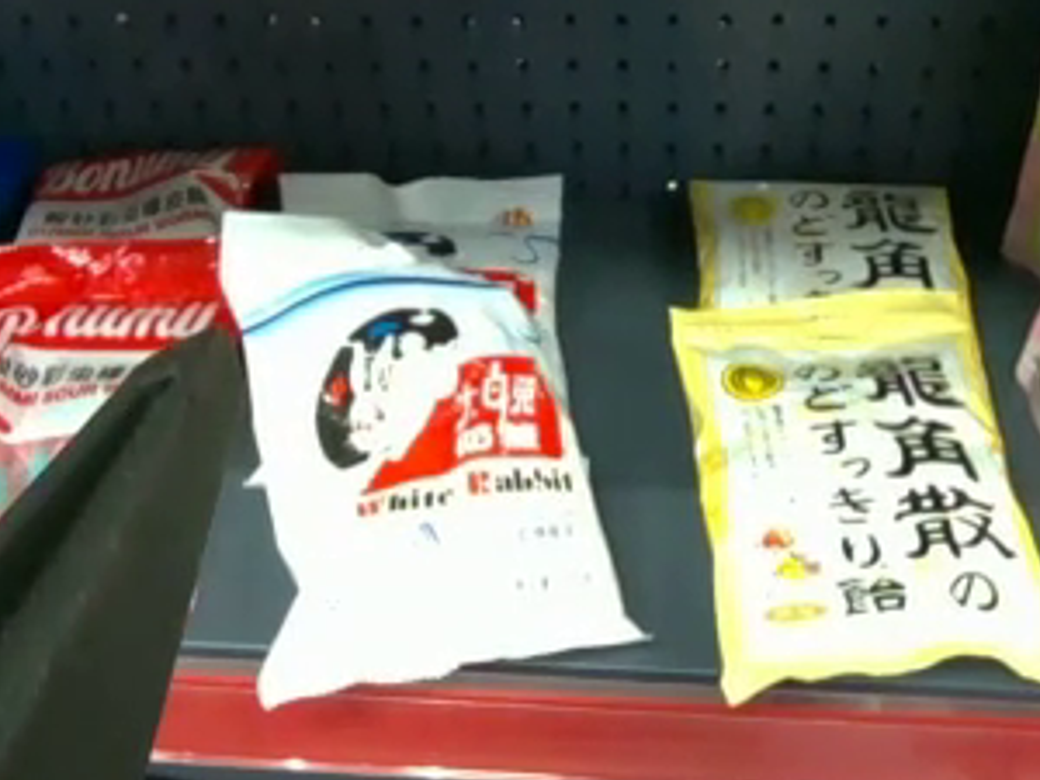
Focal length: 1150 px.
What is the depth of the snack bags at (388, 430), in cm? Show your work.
Actual size ≈ 10.2 cm
Endpoints: (259, 452), (563, 401)
Apparent size = √((563 − 259)² + (452 − 401)²) = 308 px
Depth = focal length × actual size / apparent size = 1150 × 10.2 / 308 = 38.1 cm
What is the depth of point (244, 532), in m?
0.383
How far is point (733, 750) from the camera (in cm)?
35.0
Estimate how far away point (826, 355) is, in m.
0.421
